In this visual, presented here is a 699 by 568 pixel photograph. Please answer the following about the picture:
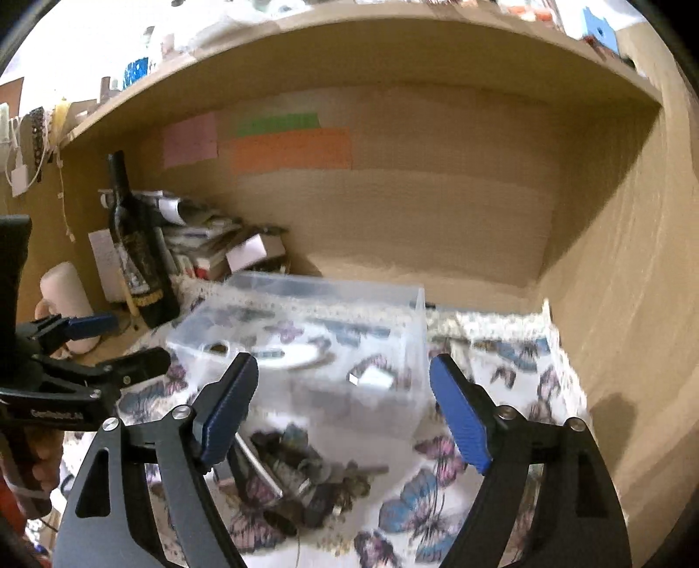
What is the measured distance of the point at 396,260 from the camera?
41.8 cm

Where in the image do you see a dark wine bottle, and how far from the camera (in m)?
[136, 249], 0.303 m

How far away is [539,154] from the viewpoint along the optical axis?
0.271 metres

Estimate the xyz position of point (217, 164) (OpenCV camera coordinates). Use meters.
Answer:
(-0.221, -0.221, 0.403)

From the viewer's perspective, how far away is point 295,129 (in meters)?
0.347

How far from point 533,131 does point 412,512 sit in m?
0.463

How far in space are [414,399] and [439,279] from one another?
0.881 feet

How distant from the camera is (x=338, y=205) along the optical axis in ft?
1.301

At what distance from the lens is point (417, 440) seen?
22.1 cm

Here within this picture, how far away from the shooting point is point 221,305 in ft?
1.100

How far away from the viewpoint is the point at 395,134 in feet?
1.058

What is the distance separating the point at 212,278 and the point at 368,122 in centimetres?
33.2

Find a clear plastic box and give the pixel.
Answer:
[328, 293]

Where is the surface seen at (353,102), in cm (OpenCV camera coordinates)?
(1.5, -26.1, 31.0)

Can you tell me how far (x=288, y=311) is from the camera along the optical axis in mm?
394

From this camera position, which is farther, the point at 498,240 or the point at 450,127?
the point at 498,240

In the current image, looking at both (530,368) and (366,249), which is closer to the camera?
(530,368)

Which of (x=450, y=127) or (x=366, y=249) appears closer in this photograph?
(x=450, y=127)

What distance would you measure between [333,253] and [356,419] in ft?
0.925

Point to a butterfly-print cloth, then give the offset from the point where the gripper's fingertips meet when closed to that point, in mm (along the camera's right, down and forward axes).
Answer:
(503, 358), offset (209, 54, 171)

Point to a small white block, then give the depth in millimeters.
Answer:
[376,378], 244 millimeters
